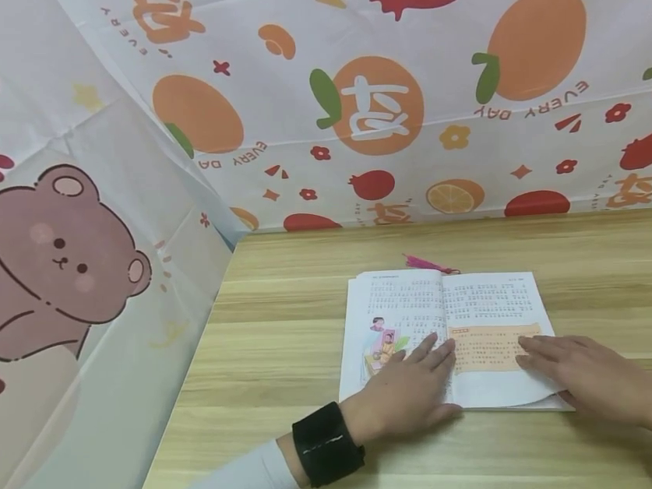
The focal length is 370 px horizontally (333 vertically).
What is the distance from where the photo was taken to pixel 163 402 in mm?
515

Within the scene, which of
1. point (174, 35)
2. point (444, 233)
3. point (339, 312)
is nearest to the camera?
point (174, 35)

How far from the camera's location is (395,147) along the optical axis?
528mm

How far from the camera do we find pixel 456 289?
54.9 centimetres

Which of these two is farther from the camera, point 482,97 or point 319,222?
point 319,222

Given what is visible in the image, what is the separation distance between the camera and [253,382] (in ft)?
1.747

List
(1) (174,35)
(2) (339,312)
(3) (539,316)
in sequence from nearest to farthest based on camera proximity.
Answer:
1. (1) (174,35)
2. (3) (539,316)
3. (2) (339,312)

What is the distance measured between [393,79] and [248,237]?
17.20 inches

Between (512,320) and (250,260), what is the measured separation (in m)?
0.452

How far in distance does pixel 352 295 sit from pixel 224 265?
25.8cm

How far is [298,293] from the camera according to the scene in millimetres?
612

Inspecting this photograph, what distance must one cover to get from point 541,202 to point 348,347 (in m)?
0.433

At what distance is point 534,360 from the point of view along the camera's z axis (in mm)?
415

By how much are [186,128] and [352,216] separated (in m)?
0.309

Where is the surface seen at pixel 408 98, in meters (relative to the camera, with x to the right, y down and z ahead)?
(0.106, -0.209, 0.462)

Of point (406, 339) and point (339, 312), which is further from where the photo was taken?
point (339, 312)

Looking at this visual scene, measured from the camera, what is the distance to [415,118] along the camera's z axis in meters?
0.486

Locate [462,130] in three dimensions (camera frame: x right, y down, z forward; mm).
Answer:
(191, -178, 495)

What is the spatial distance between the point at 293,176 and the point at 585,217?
52.5 cm

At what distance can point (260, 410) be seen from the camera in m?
0.505

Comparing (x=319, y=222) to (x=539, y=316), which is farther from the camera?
(x=319, y=222)

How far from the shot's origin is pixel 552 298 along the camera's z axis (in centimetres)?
52.5

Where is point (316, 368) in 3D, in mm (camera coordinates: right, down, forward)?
(-12, 193, 525)
